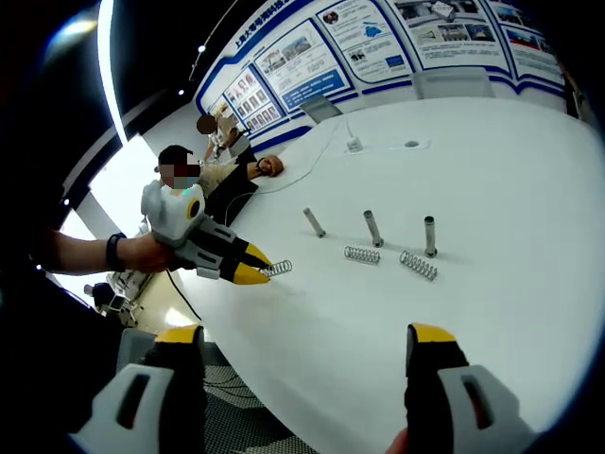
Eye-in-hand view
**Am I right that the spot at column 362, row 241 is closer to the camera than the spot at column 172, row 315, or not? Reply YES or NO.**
YES

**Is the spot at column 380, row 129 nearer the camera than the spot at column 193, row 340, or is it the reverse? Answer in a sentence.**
The spot at column 193, row 340 is closer to the camera.

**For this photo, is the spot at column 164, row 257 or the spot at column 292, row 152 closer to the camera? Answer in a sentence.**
The spot at column 164, row 257 is closer.

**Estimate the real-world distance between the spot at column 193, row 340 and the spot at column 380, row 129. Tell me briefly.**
Straight line: 72.7 cm.

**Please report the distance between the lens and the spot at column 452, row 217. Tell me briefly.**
Depth: 22.7 cm.

